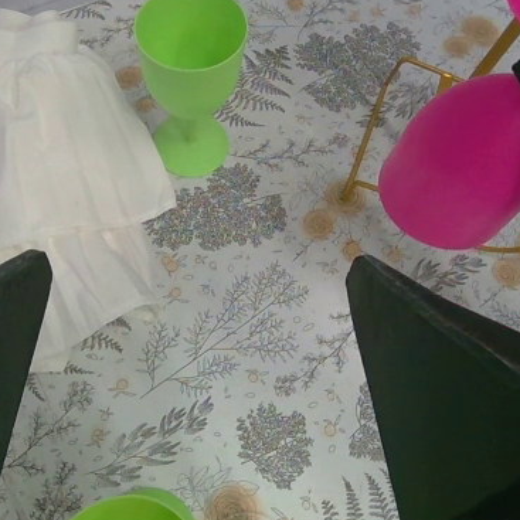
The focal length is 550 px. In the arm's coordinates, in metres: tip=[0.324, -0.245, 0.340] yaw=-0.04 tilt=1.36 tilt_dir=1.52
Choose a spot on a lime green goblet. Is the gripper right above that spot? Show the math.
Lime green goblet: pixel (191, 26)
Going straight down, the gripper lands at: (173, 412)
Offset right in the picture ≈ 0.007 m
Offset up in the picture ≈ 0.275 m
Picture right, in the arm's axes = (cos(yaw), sin(yaw)) = (cos(-0.04), sin(-0.04)) = (0.999, -0.040)
Picture up, in the arm's axes = (-sin(yaw), cos(yaw)) = (0.040, 0.999)
Move = offset right * picture right + offset up * picture up = 0.007 * (0.999, -0.040) + 0.275 * (0.040, 0.999) = (0.018, 0.274) m
New position = tip + move = (0.324, -0.245) + (0.018, 0.274) = (0.342, 0.029) m
Distance to move = sqrt(0.018^2 + 0.274^2) = 0.275 m
Lined up (within 0.02 m)? 0.275 >= 0.02, so no
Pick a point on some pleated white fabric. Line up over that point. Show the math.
Pleated white fabric: pixel (12, 148)
Going straight down, the gripper lands at: (173, 412)
Offset right in the picture ≈ -0.144 m
Offset up in the picture ≈ 0.206 m
Picture right, in the arm's axes = (cos(yaw), sin(yaw)) = (cos(-0.04), sin(-0.04)) = (0.999, -0.040)
Picture up, in the arm's axes = (-sin(yaw), cos(yaw)) = (0.040, 0.999)
Move = offset right * picture right + offset up * picture up = -0.144 * (0.999, -0.040) + 0.206 * (0.040, 0.999) = (-0.136, 0.212) m
New position = tip + move = (0.324, -0.245) + (-0.136, 0.212) = (0.188, -0.033) m
Distance to move = sqrt((-0.136)^2 + 0.212^2) = 0.252 m
Lined up before the move (within 0.02 m)? 0.252 >= 0.02, so no
